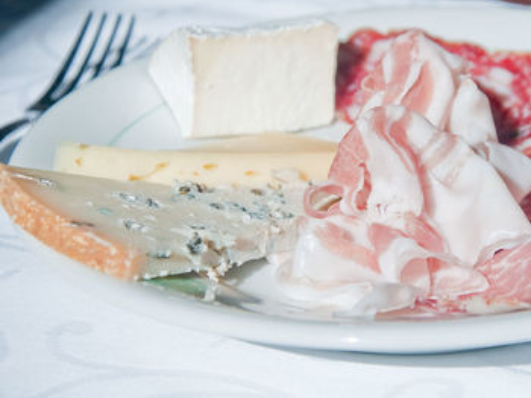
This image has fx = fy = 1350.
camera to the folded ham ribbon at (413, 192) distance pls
approx. 17.7 inches

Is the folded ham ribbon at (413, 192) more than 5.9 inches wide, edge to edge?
no

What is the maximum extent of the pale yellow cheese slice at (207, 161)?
approx. 4.1 inches

